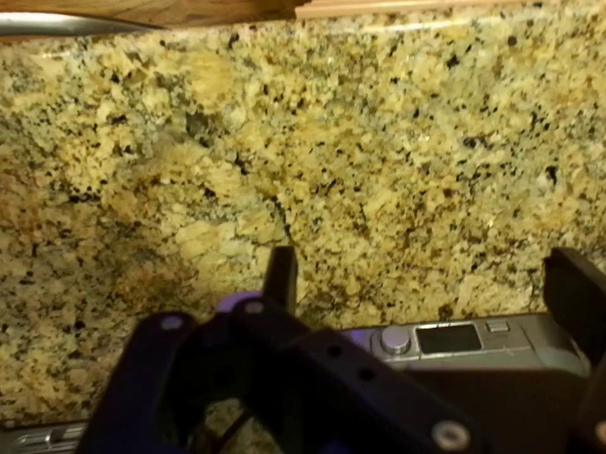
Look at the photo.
<question>When you look at this photo, can you tell me which of the two, the granite counter seen at (340, 158) or pixel (0, 386), is positioned farther away from the camera that took it?</question>
<answer>pixel (0, 386)</answer>
<question>How much depth separates pixel (479, 157) from pixel (17, 320) (inches)?</question>
<answer>2.9 inches</answer>
<question>what depth is the grey appliance seen at (499, 346) at
I need it in inches.</question>
<answer>19.0 inches</answer>
<question>Give me the depth of pixel (127, 391). I need it in inches.</question>
<answer>3.5 inches</answer>
<question>the depth at pixel (468, 192) (inches)?</question>
<answer>18.8 inches</answer>
<question>Depth to pixel (380, 408), please. I need it in inches.</question>
<answer>2.9 inches</answer>
<question>What is the true 3D distance from the grey appliance seen at (499, 346) to the granite counter seen at (340, 158) (inches)?</question>
<answer>10.4 inches</answer>
